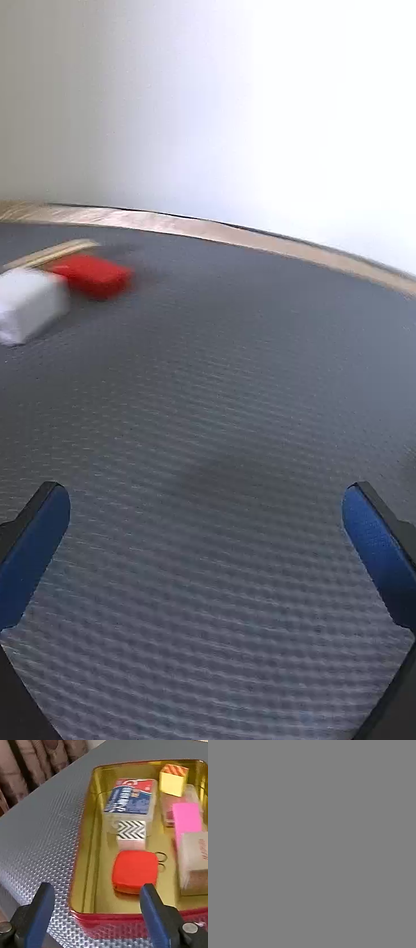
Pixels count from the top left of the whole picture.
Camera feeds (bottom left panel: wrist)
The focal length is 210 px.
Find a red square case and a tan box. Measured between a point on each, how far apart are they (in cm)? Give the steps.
Red square case: at (134, 872), depth ~ 19.7 cm
Tan box: at (202, 861), depth ~ 15.9 cm
Offset across the image ~ 5.4 cm
Depth offset = 19.7 - 15.9 = 3.8 cm
Total distance = sqrt(offset across the image**2 + depth offset**2) = sqrt(5.4**2 + 3.8**2) = 6.6 cm
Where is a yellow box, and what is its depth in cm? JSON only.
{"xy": [173, 780], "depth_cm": 25.1}
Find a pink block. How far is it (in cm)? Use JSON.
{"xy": [187, 819], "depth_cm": 21.9}
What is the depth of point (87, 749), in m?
0.853
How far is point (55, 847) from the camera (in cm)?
27.6
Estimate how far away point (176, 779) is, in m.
0.247
